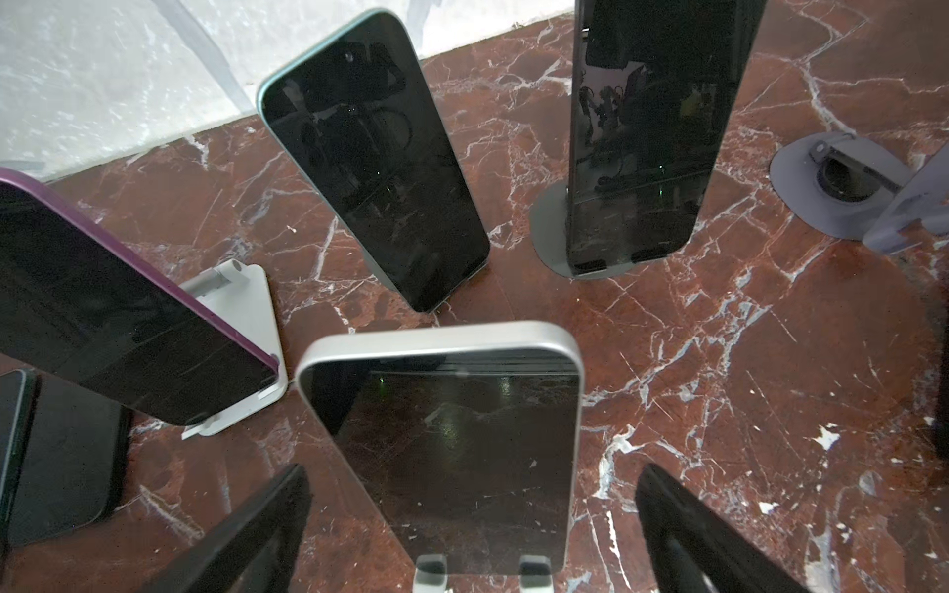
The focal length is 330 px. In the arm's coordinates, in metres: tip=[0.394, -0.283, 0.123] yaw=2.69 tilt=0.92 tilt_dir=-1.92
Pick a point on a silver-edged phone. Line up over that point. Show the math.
Silver-edged phone: at (446, 451)
Where the gripper would land: (474, 486)
Error right in the picture: about -0.007 m
Error up in the picture: about 0.009 m
Picture right, in the arm's axes = (cos(yaw), sin(yaw)) = (cos(2.69), sin(2.69)) = (-0.900, 0.436)
Picture up, in the arm's axes = (-sin(yaw), cos(yaw)) = (-0.436, -0.900)
Move = error right * picture right + error up * picture up = -0.007 * (-0.900, 0.436) + 0.009 * (-0.436, -0.900) = (0.002, -0.011) m
Goal = tip + move = (0.394, -0.283) + (0.002, -0.011) = (0.396, -0.294) m
Distance to move = sqrt(0.002^2 + (-0.011)^2) = 0.011 m
Lined up before the move (within 0.02 m)? 0.011 < 0.02, so yes
